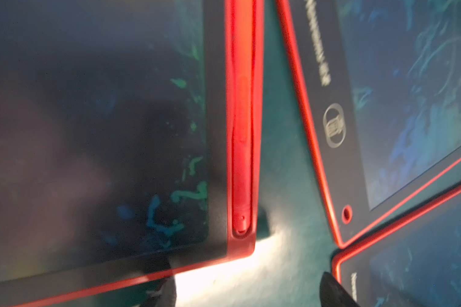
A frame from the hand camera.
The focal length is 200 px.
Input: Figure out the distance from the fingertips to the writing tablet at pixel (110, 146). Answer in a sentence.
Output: The fingertips are 0.077 meters from the writing tablet at pixel (110, 146).
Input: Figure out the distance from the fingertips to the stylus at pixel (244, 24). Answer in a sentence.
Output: The fingertips are 0.102 meters from the stylus at pixel (244, 24).
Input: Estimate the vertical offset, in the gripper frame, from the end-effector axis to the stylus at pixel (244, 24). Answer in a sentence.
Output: In the gripper's frame, the vertical correction needed to align with the stylus at pixel (244, 24) is 0.097 meters up.
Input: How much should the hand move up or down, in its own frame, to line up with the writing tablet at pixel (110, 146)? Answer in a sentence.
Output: The gripper's vertical error to the writing tablet at pixel (110, 146), expressed in its own frame, is 0.059 meters up.
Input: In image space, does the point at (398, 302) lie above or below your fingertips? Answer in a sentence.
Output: The point at (398, 302) appears below the fingertips in the picture.
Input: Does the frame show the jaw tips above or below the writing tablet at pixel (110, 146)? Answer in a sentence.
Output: The jaw tips appear below the writing tablet at pixel (110, 146) in the frame.
